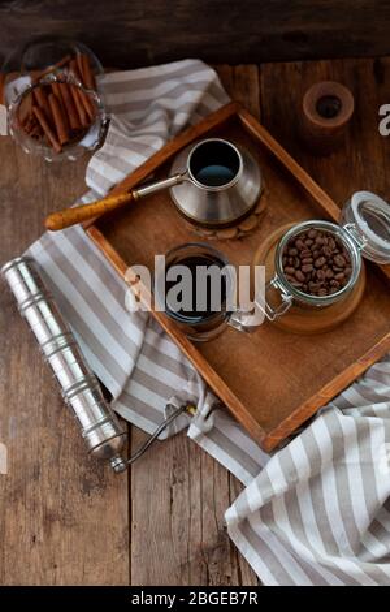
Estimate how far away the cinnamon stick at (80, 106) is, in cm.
102.7
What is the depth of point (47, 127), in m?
1.021
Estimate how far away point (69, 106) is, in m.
1.028
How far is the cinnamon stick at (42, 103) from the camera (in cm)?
102.8
